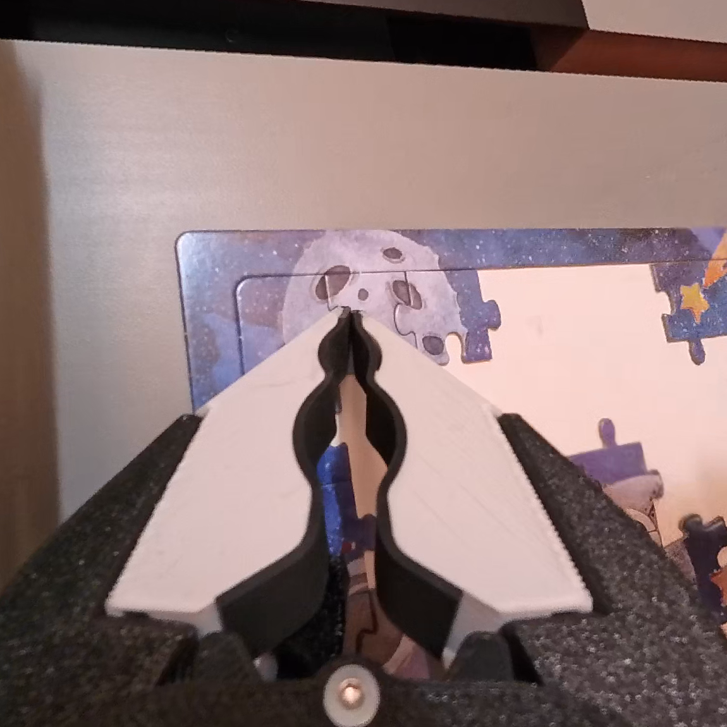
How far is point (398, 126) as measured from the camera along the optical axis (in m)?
0.175

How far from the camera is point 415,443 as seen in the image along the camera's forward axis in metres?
0.090

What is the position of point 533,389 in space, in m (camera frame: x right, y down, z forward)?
(0.058, 0.009, 0.175)

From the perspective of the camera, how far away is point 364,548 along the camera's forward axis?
0.147 metres

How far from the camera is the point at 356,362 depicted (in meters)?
0.131

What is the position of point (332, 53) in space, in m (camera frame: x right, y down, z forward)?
(-0.011, -0.110, 0.180)

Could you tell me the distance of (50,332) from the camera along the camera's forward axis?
0.426 feet

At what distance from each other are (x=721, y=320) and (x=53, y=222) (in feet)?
0.794

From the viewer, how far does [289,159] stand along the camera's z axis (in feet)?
0.524

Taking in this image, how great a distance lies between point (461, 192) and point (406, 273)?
0.039 meters

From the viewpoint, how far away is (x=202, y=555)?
69 mm

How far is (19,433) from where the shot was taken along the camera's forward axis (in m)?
0.124

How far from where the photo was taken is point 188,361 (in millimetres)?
140

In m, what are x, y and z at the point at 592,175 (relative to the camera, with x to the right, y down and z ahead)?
(0.089, -0.074, 0.201)

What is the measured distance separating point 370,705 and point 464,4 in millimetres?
224
